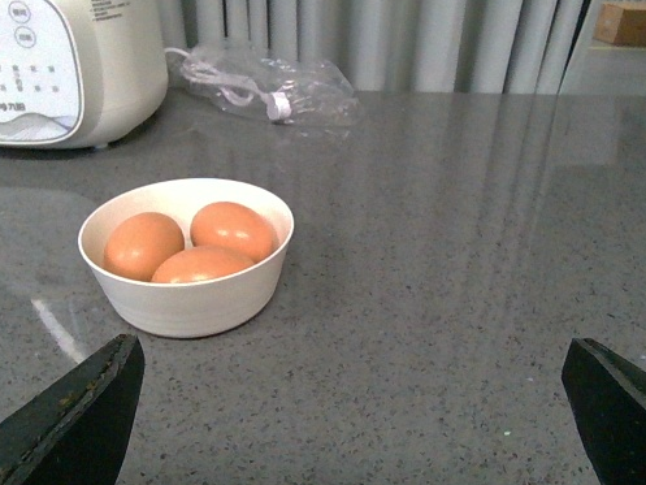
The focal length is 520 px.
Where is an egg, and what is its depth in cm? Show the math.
Pixel: (230, 225)
Endpoints: (194, 217), (275, 240)
Span in pixels = sqrt((275 - 194)**2 + (240 - 217)**2) = 84 px
True span ~ 5.3 cm
Depth = focal length * true span / span in pixels = 520 * 5.3 / 84 = 32.8 cm
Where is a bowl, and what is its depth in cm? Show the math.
Pixel: (204, 307)
Endpoints: (83, 258), (284, 258)
Span in pixels = 284 - 83 = 201 px
True span ~ 10.5 cm
Depth = focal length * true span / span in pixels = 520 * 10.5 / 201 = 27.2 cm
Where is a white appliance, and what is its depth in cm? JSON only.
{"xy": [29, 20], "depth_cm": 40.9}
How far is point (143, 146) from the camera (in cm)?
52.6
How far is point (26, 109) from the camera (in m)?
0.445
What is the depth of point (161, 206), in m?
0.332
